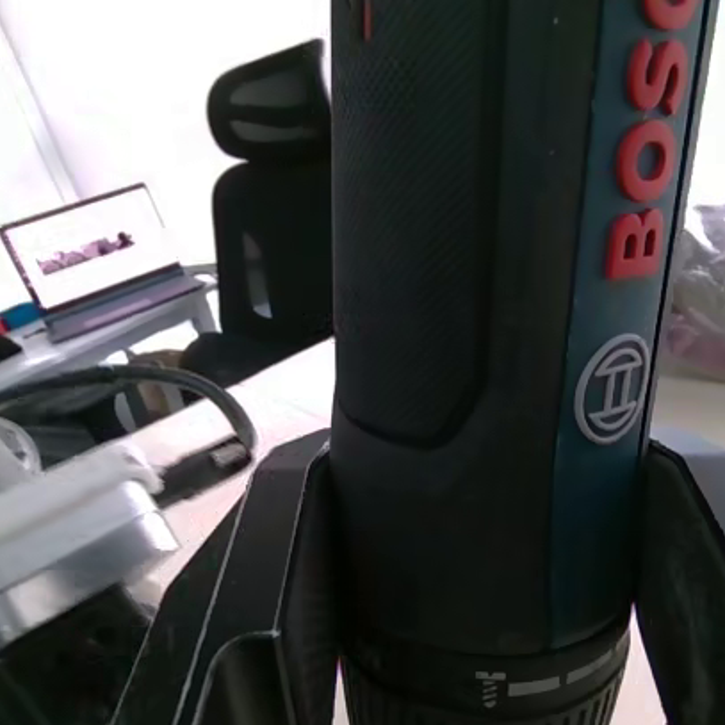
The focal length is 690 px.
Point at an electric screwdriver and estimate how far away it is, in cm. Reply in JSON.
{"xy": [513, 134], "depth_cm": 5.8}
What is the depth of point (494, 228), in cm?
6.1
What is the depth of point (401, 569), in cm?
7.6
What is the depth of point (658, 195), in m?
0.06
